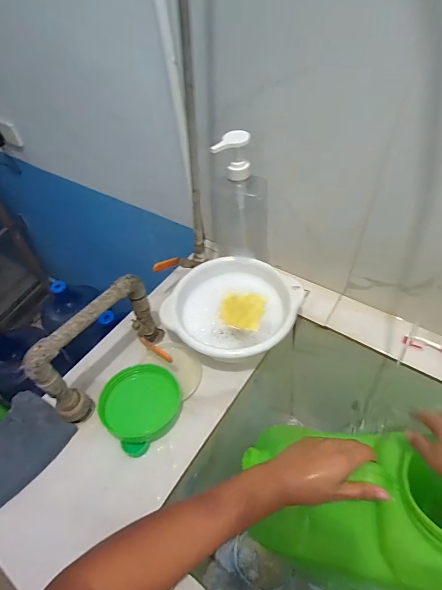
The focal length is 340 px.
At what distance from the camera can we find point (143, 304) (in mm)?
546

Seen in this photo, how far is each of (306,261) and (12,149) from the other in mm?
1110

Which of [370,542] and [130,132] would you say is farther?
[130,132]

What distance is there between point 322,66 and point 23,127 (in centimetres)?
94.2

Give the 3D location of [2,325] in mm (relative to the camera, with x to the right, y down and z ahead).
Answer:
(-1114, 156, 1733)

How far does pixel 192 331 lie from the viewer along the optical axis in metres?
0.57

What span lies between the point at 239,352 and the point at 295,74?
410 millimetres

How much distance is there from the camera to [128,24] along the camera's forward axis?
876 millimetres

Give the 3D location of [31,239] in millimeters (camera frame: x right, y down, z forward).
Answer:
(-943, -274, 1694)

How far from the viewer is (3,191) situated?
1.49 m

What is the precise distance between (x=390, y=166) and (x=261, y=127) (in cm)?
20.8

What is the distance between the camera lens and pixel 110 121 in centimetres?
100.3

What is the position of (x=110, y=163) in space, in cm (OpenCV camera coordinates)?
(-35.2, -41.8, 108.6)

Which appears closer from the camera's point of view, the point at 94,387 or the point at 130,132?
the point at 94,387

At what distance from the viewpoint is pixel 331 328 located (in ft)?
2.03

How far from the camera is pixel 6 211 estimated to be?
5.206 feet

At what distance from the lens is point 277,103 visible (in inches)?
20.62

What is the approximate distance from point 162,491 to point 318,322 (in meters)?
0.37

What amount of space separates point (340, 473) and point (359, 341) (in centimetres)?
26.8

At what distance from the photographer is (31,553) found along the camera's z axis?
42.3cm

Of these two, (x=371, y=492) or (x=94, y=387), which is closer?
(x=371, y=492)

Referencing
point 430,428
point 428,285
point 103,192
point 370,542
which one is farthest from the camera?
point 103,192

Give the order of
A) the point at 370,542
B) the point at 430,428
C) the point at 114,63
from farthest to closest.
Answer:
the point at 114,63
the point at 370,542
the point at 430,428
